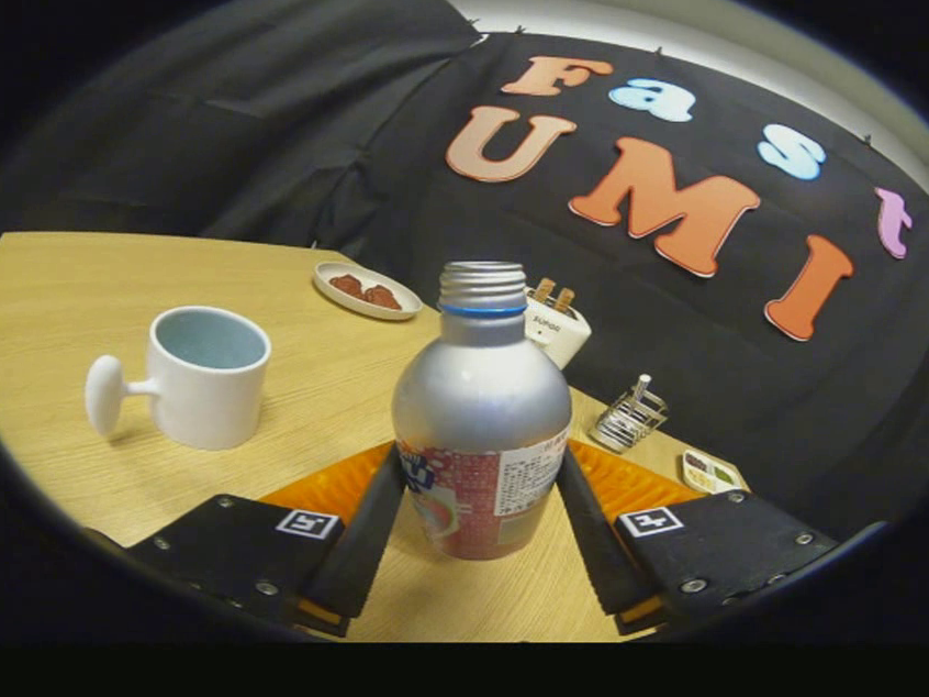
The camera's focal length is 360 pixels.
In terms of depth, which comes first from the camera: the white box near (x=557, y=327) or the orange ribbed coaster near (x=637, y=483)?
orange ribbed coaster
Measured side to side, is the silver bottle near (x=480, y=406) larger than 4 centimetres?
Yes
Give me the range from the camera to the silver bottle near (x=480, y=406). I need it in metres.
0.100
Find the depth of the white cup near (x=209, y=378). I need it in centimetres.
13.6
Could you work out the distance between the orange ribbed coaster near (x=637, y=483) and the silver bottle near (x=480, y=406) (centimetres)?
6.3
